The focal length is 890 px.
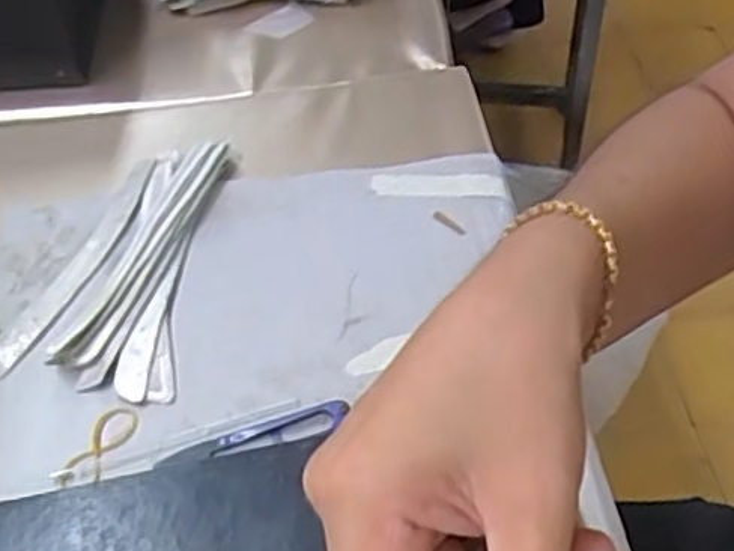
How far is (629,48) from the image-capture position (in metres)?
1.807

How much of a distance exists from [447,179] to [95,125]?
265 mm

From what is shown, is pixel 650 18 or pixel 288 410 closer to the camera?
pixel 288 410

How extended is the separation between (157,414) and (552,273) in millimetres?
284

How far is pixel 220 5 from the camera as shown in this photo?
0.741 m

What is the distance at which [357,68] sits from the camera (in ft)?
2.213

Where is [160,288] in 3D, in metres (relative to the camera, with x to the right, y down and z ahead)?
(-0.121, 0.007, 0.520)

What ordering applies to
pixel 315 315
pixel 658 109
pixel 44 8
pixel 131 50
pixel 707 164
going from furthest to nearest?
pixel 131 50 > pixel 44 8 > pixel 315 315 > pixel 658 109 > pixel 707 164

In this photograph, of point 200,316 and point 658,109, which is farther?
point 200,316

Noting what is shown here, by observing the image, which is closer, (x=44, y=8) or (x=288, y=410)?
(x=288, y=410)

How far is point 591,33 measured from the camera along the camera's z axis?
1.387 metres

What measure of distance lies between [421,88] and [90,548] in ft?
1.307

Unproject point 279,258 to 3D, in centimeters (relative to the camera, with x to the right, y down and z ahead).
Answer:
(-5.3, -1.1, 52.9)

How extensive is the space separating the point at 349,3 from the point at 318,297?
328mm

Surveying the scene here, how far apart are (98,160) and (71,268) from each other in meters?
0.101

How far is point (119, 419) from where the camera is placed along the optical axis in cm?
46.7

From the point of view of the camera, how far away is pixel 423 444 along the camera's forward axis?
0.699 feet

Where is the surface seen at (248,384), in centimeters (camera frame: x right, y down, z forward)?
(-6.4, 5.8, 47.9)

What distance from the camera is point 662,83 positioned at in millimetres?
1904

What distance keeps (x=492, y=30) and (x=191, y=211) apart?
54.26 inches

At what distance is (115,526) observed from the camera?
40.5 centimetres

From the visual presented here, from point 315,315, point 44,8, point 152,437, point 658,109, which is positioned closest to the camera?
point 658,109

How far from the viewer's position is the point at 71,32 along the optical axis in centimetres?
66.5
